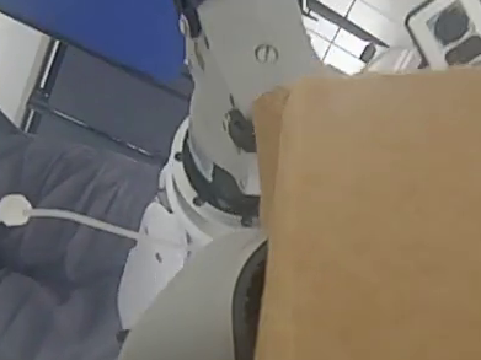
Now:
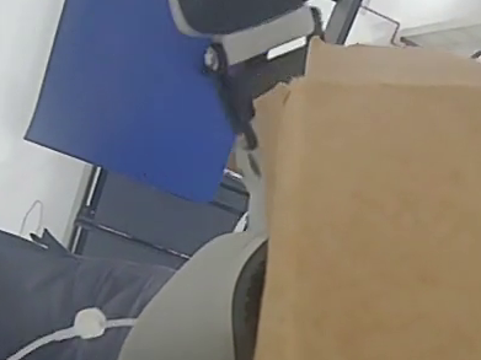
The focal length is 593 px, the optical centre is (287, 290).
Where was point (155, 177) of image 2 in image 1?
[114, 49]
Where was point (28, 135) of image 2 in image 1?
out of view
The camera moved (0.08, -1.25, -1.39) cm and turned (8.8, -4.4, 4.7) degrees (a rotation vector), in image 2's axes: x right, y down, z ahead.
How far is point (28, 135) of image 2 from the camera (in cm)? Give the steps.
In image 1: out of view, so can't triangulate
Estimated depth ≈ 56.6 cm
